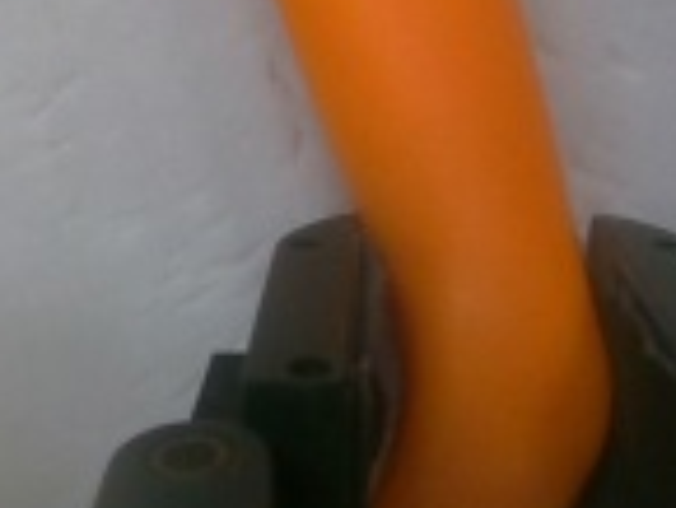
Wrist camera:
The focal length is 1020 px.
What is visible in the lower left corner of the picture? Dark gripper hardware
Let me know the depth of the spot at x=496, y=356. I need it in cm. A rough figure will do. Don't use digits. Eight centimetres
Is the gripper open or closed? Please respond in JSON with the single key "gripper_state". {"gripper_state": "open"}
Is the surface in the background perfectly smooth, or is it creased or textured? The background surface has visible creases or texture.
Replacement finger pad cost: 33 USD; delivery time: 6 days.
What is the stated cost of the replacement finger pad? The replacement finger pad costs 33 USD.
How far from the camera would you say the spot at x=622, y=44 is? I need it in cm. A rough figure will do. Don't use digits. Eleven centimetres
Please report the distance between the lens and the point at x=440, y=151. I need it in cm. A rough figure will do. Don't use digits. Eight centimetres
